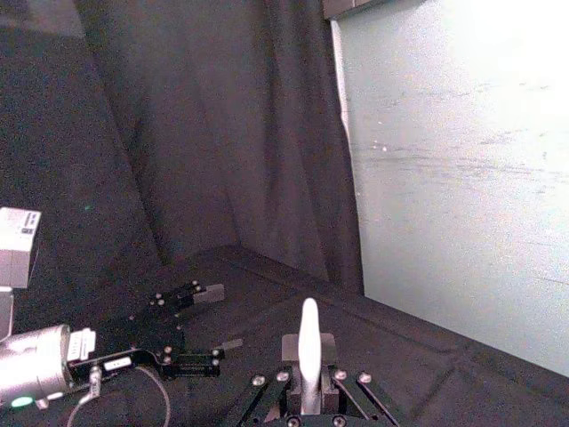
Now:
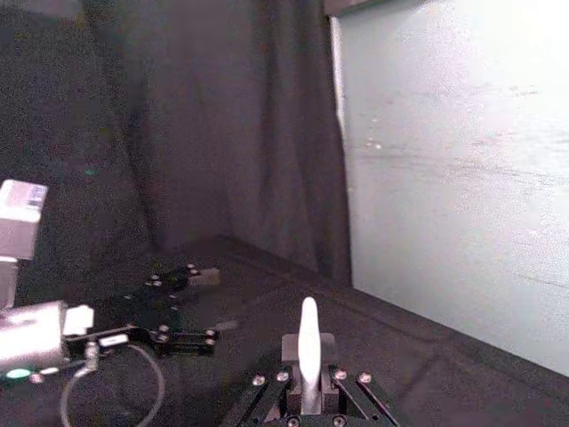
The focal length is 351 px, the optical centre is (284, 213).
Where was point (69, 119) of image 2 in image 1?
[72, 135]
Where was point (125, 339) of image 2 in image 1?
[129, 362]
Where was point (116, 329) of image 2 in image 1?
[120, 352]
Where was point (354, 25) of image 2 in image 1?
[354, 27]
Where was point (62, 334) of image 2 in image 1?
[65, 359]
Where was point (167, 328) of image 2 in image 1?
[171, 350]
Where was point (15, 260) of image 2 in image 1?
[12, 289]
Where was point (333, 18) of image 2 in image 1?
[333, 21]
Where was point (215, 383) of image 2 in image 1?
[224, 401]
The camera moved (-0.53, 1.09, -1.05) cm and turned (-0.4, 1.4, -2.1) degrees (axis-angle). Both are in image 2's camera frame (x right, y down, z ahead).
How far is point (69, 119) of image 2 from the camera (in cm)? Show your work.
Same point in image 1: (72, 135)
Lens distortion: small
Corrected for the turn = (72, 135) rotated by (0.4, -1.4, 2.1) degrees = (63, 123)
Parallax in x = 63 − 69 = -6 px, too small to triangulate
Depth by eye ≈ 63.7 cm
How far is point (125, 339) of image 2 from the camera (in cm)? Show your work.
Same point in image 1: (129, 362)
Lens distortion: small
Corrected for the turn = (129, 362) rotated by (0.4, -1.4, 2.1) degrees = (114, 355)
Parallax in y = 355 − 339 = 16 px
Pixels from centre = 355 − 213 = 142 px
Depth = (focal length × move down − pixels from centre × move ahead) / parallax = (351 × 1.09 − 142 × (-1.05)) / 16 = (382.59 − (-149.1)) / 16 = 531.69 / 16 = 33.2 cm
